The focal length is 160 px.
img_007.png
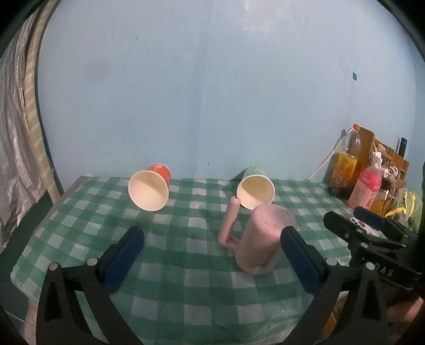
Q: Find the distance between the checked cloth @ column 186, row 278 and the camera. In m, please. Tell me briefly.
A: Approximately 0.201 m.
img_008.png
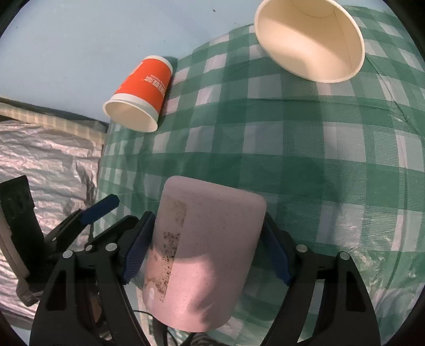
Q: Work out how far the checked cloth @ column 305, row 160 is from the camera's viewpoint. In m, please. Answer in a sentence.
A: It's roughly 0.105 m from the lens.
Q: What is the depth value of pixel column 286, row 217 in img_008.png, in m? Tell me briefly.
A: Maybe 0.107 m.
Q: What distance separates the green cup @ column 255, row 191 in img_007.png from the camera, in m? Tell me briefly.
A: 0.386 m, roughly.
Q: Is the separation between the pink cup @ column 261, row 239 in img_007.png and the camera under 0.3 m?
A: Yes.
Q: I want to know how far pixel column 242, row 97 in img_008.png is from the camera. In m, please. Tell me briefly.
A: Around 0.148 m.
